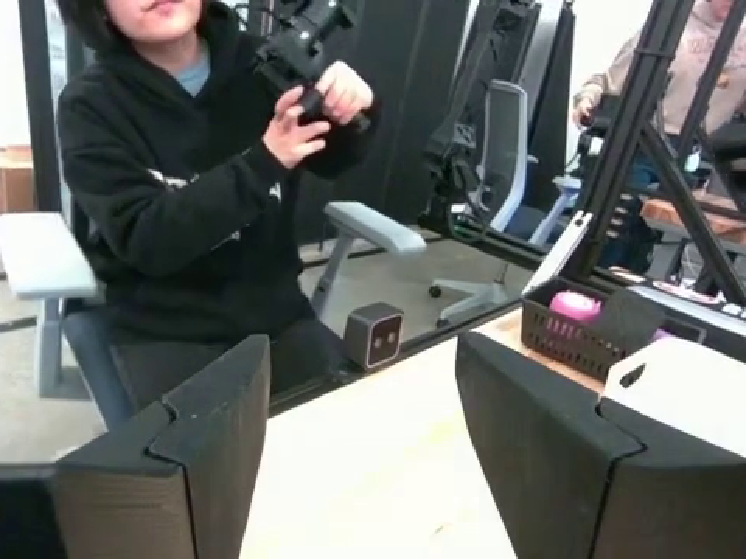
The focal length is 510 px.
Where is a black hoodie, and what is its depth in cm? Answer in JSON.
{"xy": [182, 187], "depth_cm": 60.6}
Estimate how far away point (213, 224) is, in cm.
59.4
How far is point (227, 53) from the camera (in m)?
0.65
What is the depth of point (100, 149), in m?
0.60
